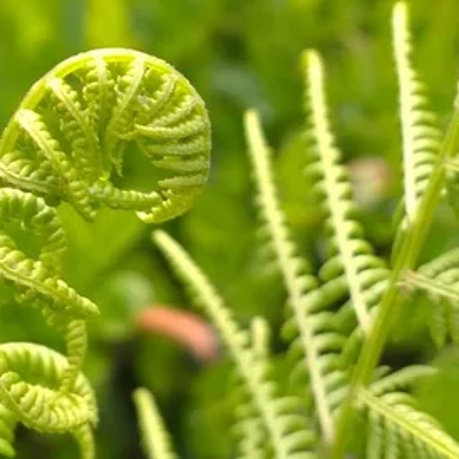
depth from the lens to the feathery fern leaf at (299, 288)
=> Roughly 44.8 cm
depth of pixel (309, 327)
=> Roughly 44.3 cm
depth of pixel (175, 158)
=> Roughly 35.6 cm
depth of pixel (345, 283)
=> Roughly 42.9 cm
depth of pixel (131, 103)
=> Roughly 35.4 cm
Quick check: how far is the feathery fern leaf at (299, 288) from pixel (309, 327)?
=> Roughly 1.1 cm
